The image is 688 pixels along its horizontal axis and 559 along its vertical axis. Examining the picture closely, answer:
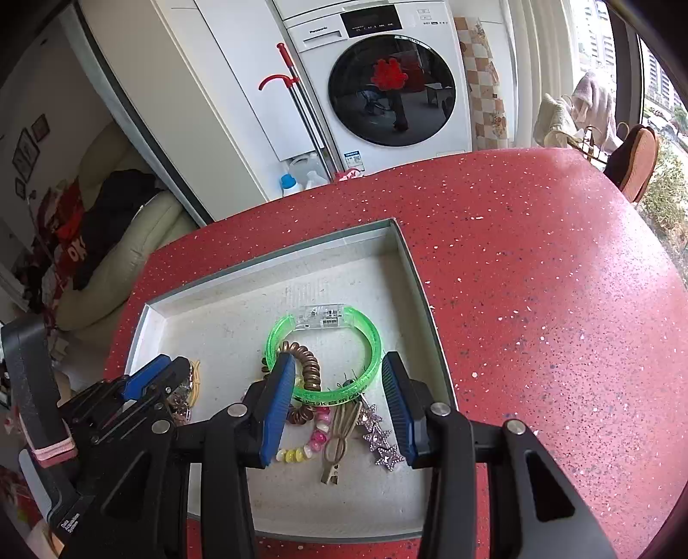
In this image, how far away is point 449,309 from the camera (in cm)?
18.0

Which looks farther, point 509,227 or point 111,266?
point 111,266

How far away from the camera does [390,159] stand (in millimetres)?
1028

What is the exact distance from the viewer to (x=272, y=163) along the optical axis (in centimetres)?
100.6

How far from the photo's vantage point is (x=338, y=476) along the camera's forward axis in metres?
0.135

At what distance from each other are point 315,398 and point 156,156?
1.018 meters

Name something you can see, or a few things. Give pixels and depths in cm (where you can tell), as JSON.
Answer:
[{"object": "green bangle", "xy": [375, 343]}, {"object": "star clip", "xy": [383, 439], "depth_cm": 13.6}, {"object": "chair", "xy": [641, 159]}, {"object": "red speckled table", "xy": [538, 280], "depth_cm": 16.5}, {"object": "brown coil tie", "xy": [310, 366]}, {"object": "tan hair clip", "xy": [338, 447], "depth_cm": 14.1}]

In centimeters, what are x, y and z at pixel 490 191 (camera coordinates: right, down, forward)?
(16.4, -10.9, 23.2)

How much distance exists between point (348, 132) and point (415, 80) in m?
0.354

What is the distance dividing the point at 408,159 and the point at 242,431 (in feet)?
3.892

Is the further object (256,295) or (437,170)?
(437,170)

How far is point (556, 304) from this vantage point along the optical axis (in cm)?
14.9

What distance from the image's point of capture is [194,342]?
0.784 ft

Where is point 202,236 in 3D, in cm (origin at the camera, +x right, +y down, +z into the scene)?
(-21.1, -9.0, 37.1)

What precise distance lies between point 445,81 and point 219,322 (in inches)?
43.18

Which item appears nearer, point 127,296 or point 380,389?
point 380,389

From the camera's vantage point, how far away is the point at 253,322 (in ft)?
0.748

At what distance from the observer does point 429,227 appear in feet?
0.757
